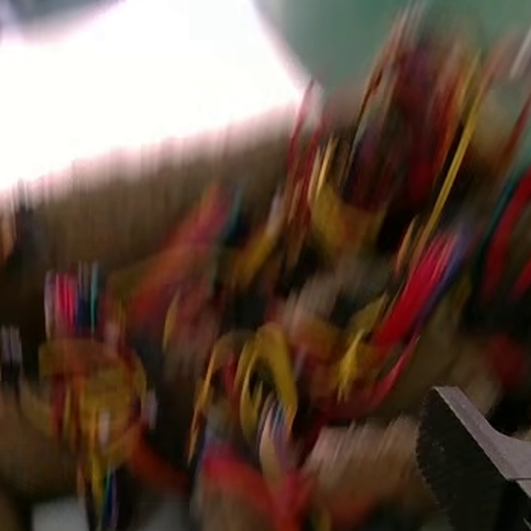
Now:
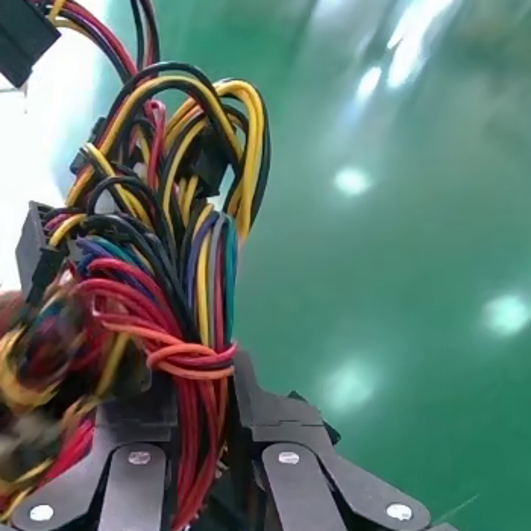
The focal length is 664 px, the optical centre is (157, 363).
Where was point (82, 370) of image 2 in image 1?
[412, 193]
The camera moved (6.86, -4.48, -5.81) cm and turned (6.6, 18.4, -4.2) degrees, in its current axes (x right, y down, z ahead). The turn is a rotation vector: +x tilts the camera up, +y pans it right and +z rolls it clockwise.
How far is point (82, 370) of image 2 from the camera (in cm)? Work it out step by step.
Same point in image 1: (412, 193)
Lens distortion: small
With the camera's turn undone = (412, 193) rotated by (-6.6, -18.4, 4.2) degrees = (192, 291)
Shift in x = 192 - 82 = 110 px
Pixels from centre = 192 - 157 = 35 px
Depth = (focal length · move right - pixels from centre · move ahead) / shift = (664 · 6.86 - 35 · (-5.81)) / 110 = (4555.04 - (-203.35)) / 110 = 4758.39 / 110 = 43.3 cm
